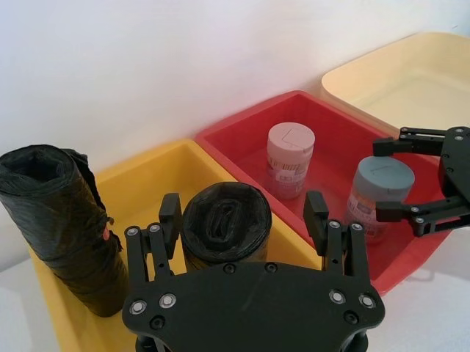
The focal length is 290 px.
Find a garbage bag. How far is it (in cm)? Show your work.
Pixel: (224, 224)
Edge pixels: (181, 230), (272, 216)
Size in the image = sqrt((272 - 181)**2 + (230 - 216)**2) = 92 px
Real size ~ 4.5 cm
Depth = focal length * real size / size in the image = 290 * 4.5 / 92 = 14.2 cm
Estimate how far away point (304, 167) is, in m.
0.317
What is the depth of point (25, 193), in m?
0.152
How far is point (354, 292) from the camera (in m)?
0.105
